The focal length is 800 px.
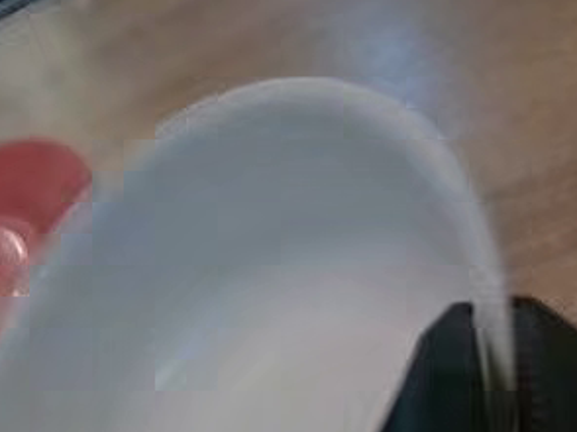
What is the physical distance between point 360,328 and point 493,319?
0.064 meters

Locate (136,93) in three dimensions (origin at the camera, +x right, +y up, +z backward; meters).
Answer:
(-0.077, 0.063, -0.429)

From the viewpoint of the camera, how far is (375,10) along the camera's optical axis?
1.192ft

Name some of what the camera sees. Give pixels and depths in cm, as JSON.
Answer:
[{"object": "white bowl", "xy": [212, 429], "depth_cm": 17.5}]

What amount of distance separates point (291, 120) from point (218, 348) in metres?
0.055

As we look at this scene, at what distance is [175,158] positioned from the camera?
0.584ft

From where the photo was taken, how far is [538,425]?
76 mm

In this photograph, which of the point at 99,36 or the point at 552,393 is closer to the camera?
the point at 552,393

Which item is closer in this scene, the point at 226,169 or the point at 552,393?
the point at 552,393

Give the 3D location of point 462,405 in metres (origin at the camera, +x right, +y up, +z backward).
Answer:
(0.018, -0.019, -0.080)

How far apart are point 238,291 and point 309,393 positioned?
0.031m

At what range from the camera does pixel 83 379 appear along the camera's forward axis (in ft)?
0.617

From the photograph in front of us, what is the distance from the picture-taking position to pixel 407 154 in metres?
0.135

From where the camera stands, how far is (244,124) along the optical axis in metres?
0.167

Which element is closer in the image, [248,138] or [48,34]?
[248,138]

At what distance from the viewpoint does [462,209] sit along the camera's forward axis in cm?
12.1

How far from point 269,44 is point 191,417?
0.813 feet

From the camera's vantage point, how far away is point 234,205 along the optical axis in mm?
178
